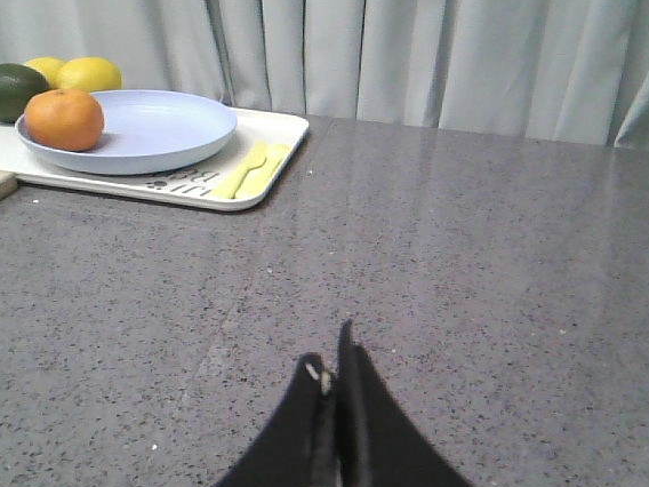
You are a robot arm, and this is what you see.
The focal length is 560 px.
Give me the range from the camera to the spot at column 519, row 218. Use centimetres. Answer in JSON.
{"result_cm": 53}
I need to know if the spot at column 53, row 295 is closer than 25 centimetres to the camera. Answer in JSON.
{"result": false}
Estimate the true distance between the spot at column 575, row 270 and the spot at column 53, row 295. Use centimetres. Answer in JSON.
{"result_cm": 40}
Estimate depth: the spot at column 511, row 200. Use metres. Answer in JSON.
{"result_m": 0.57}
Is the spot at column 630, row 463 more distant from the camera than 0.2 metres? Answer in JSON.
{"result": true}
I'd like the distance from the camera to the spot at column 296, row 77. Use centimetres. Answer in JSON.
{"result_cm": 77}
